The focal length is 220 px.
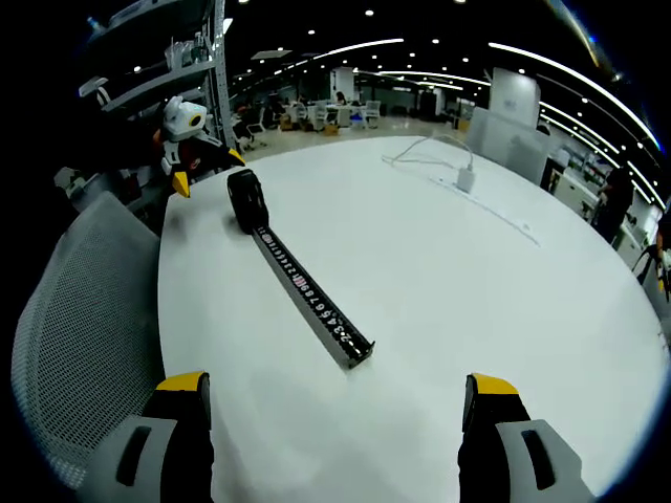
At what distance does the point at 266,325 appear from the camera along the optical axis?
203 mm

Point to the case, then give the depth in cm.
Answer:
(249, 198), 28.6 cm

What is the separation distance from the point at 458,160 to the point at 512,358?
746 millimetres

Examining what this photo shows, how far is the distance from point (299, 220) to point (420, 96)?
6.189 metres

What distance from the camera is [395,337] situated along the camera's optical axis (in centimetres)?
19.4

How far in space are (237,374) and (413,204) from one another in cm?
37.3

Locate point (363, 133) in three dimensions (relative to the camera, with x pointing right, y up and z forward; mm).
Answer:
(491, 2539, 3649)

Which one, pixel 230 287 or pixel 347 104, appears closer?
pixel 230 287

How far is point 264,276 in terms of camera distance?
0.251 m

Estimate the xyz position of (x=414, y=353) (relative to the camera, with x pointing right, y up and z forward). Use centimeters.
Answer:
(7.0, -7.8, 18.1)

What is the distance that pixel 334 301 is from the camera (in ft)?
0.737

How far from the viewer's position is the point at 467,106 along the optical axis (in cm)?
357.0

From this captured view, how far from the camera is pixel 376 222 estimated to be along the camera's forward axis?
33.0 cm

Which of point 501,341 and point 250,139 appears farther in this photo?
point 250,139

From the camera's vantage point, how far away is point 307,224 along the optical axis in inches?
12.77

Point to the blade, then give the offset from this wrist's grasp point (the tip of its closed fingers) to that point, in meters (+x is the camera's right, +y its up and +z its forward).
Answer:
(309, 299), offset (-0.031, 0.031, 0.087)

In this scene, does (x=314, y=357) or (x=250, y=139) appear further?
(x=250, y=139)

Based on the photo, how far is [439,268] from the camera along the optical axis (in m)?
0.260

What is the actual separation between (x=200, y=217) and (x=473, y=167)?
2.744 feet
